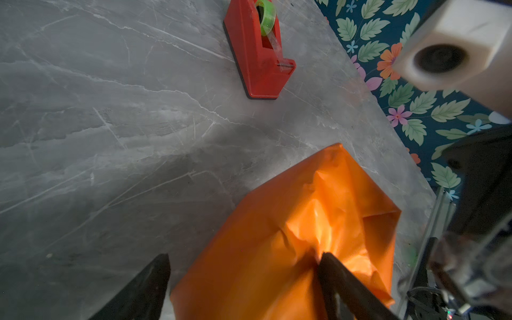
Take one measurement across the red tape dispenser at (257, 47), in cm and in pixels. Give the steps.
Physical size ≈ 7.3 cm
Endpoints: (233, 56), (280, 40)
Apparent size = √((280 - 233)² + (56 - 40)²) = 50 px
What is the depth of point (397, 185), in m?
0.436
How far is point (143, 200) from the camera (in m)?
0.173
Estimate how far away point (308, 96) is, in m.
0.350
